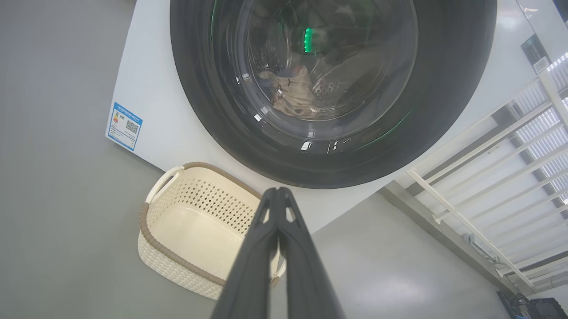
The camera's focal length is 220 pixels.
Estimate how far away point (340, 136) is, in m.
0.432
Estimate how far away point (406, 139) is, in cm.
38.4
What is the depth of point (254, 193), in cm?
54.8
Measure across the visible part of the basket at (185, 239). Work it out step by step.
Actual size ≈ 24.7 cm
Edges: (168, 279), (217, 168)
Size in the image = √((217 - 168)² + (279 - 168)²) = 121 px
